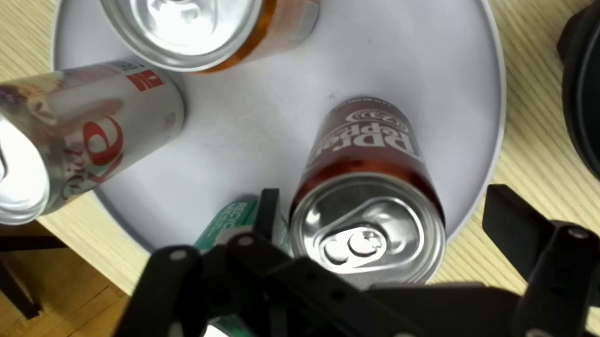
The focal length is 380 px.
| camera range to the orange can near (271, 23) | 4.7 in. |
| depth reading for the spot at (507, 122) | 8.2 in. |
| 3D distance between the dark red can near (367, 200) and the orange can near (271, 23) | 2.7 in. |
| the smooth plate near (432, 44)–the spot at (135, 291) distance | 7.0 in. |
| the silver can near (85, 137)–the spot at (52, 137) distance | 0.5 in. |
| farther item, the silver can near (85, 137) vs the dark red can near (367, 200) | The silver can. |
